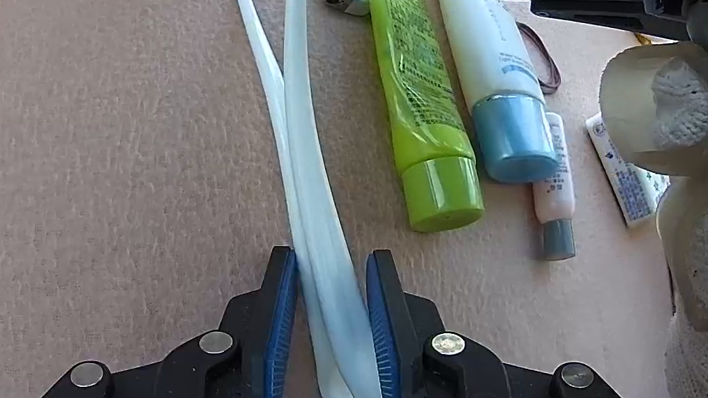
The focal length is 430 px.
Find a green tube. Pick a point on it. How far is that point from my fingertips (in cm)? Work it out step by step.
Where the fingertips would meet: at (330, 259), depth ≈ 13.1 cm
Green tube: at (434, 160), depth ≈ 14.3 cm
Ahead = object depth - fingertip depth = 14.3 - 13.1 = 1.2 cm
Right of the fingertips ≈ 3.6 cm
Down from the fingertips ≈ -3.0 cm
Distance = √(ahead² + right² + down²) = √(1.2² + 3.6² + (-3.0)²) = 4.8 cm
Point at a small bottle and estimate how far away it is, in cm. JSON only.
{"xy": [555, 201], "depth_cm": 17.5}
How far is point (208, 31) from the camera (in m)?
0.155
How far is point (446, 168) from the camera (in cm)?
14.3
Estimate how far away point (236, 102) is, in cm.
14.9
